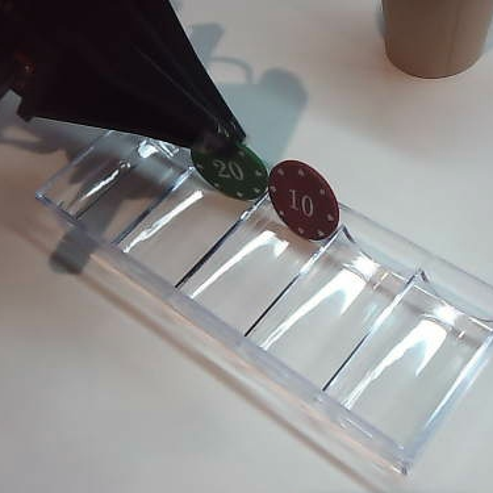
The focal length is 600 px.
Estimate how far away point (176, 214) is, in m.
0.29
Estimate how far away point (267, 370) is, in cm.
24.9
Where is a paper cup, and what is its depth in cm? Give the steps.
Location: (438, 34)
Opposite edges: (385, 38), (484, 38)
Apparent span = 484 - 385 = 99 px
True span ≈ 4.9 cm
Distance = focal length × true span / apparent span = 600 × 4.9 / 99 = 29.7 cm
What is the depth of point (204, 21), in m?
0.36
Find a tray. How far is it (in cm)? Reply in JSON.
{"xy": [446, 383], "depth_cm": 23.8}
